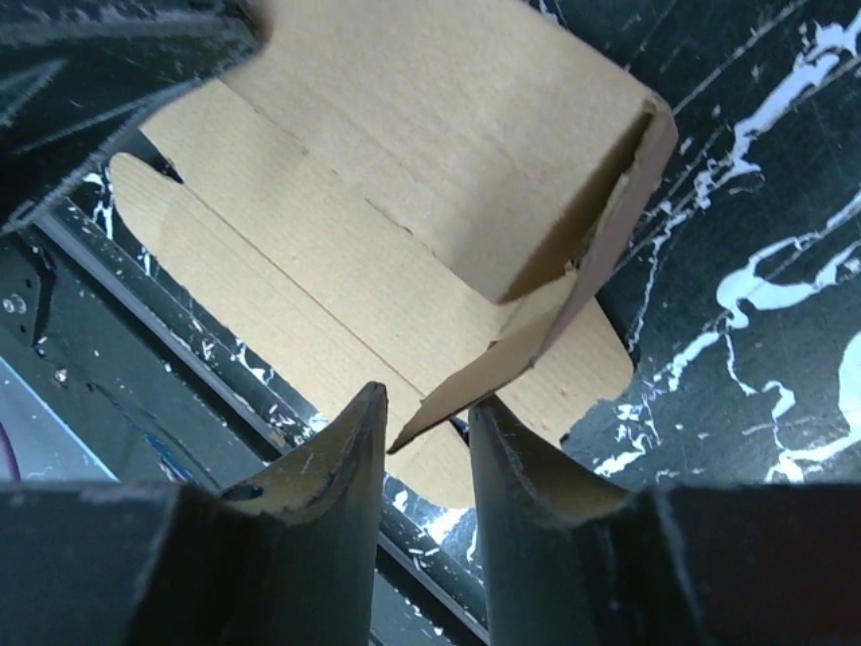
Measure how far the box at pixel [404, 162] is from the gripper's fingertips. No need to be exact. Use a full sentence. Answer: The box at pixel [404, 162] is located 7 cm from the end effector's fingertips.
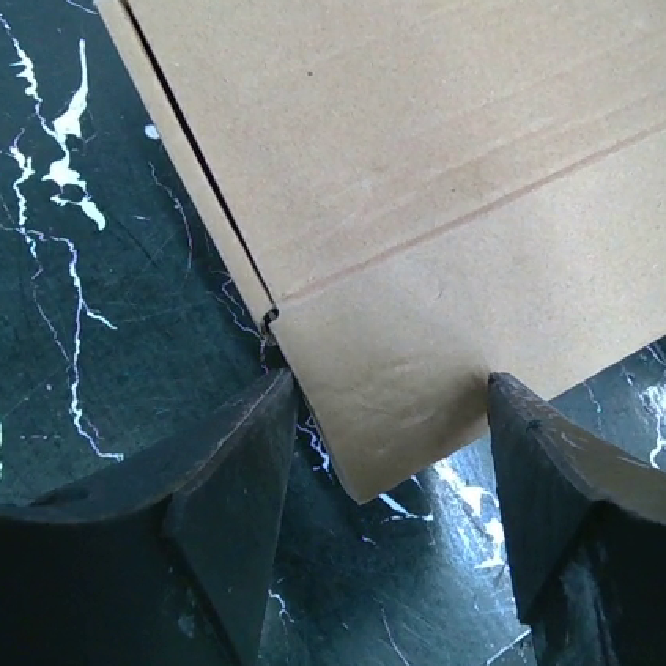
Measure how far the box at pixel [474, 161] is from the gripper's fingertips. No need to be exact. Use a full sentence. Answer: The box at pixel [474, 161] is located 6 cm from the end effector's fingertips.
